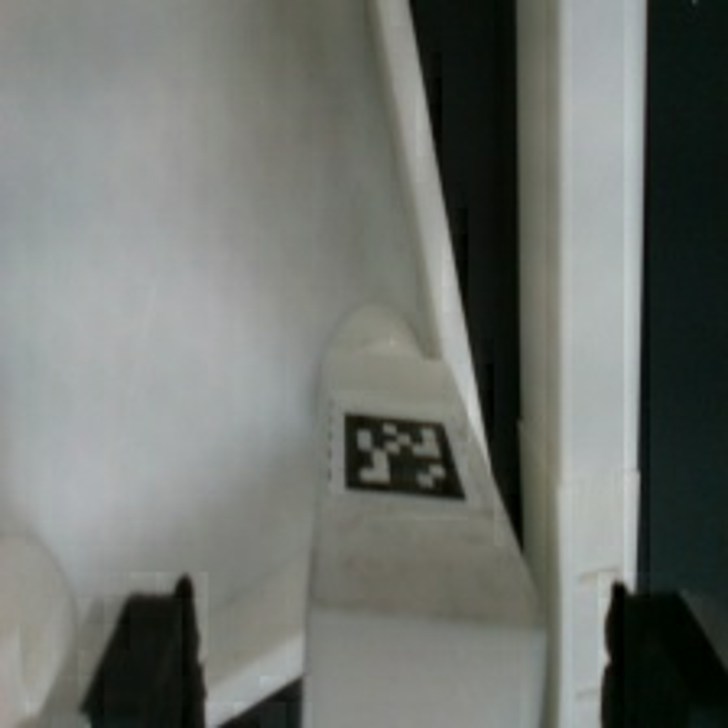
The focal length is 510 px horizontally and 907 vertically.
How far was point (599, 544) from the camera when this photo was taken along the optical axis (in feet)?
0.44

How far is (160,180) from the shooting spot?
14.2cm

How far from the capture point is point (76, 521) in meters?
0.15

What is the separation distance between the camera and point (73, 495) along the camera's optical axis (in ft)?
0.50

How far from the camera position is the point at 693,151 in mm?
151

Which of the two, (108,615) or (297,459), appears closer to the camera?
(108,615)

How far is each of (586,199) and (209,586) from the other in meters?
0.12

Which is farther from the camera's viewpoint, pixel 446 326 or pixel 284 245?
pixel 284 245

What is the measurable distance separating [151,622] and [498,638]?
50 mm

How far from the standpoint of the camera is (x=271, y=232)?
0.15 metres

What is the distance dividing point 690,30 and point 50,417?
0.635ft

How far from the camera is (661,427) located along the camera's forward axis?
16.2 cm

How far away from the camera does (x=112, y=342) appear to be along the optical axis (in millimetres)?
147

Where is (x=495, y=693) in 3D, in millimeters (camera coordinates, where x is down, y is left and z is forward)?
(24, -16, 65)

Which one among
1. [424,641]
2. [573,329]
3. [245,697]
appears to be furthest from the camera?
[245,697]

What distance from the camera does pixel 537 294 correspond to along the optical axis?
140 millimetres

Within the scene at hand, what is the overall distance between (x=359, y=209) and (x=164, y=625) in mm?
89

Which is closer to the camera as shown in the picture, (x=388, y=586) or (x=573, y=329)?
(x=388, y=586)

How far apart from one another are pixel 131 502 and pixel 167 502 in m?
0.01

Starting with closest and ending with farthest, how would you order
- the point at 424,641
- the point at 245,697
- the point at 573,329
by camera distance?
the point at 424,641
the point at 573,329
the point at 245,697

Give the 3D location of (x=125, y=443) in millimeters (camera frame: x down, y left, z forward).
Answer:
(14, 72, 152)

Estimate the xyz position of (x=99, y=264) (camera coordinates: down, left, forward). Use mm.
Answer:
(-15, 75, 144)

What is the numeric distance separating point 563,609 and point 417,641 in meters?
0.09
